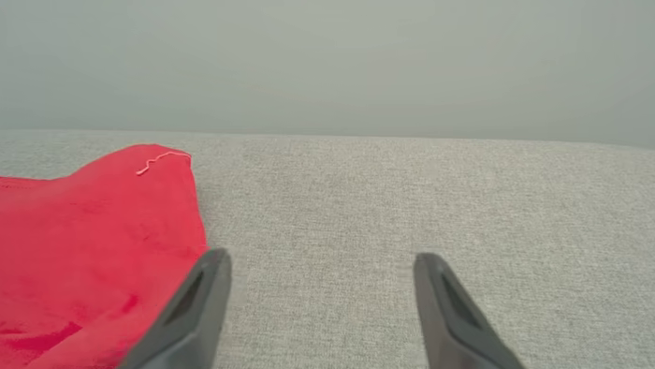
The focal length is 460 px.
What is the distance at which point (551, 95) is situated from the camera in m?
0.549

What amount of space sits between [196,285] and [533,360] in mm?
178

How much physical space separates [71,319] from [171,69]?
465 mm

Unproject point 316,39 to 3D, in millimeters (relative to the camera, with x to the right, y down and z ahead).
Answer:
(-14, -169, 558)

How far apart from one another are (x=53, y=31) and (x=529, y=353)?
67.1cm

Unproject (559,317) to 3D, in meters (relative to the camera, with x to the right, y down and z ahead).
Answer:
(0.116, 0.067, 0.230)

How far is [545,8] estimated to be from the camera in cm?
49.9

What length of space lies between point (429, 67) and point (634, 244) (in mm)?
328

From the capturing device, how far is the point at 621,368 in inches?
8.11

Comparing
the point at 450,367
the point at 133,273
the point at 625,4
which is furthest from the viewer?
the point at 625,4

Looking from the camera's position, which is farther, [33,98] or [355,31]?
[33,98]

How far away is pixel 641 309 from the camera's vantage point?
23.8cm

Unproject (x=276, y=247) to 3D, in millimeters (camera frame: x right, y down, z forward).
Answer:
(-31, 39, 271)

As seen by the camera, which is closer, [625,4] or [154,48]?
[625,4]

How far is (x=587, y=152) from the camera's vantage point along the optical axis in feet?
1.324

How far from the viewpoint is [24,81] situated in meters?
0.662

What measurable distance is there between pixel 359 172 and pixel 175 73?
0.371 m

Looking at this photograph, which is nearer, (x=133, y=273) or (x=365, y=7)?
(x=133, y=273)

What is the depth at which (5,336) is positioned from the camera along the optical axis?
0.614 feet

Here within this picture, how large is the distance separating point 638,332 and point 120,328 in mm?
247

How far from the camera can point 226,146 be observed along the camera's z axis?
0.401m

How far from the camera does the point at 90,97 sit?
2.156ft

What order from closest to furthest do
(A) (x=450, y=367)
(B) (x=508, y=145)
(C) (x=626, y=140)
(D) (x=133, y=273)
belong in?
1. (A) (x=450, y=367)
2. (D) (x=133, y=273)
3. (B) (x=508, y=145)
4. (C) (x=626, y=140)
